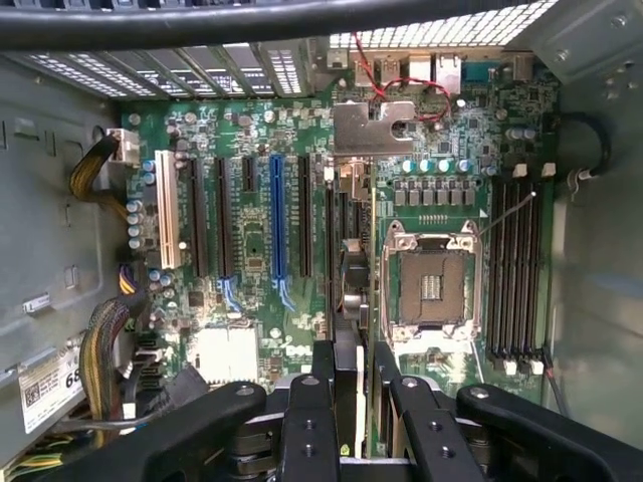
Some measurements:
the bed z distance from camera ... no bed in this image
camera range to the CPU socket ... 302 mm
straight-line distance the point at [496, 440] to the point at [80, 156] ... 278 mm
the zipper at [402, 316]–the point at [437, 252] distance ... zipper not visible
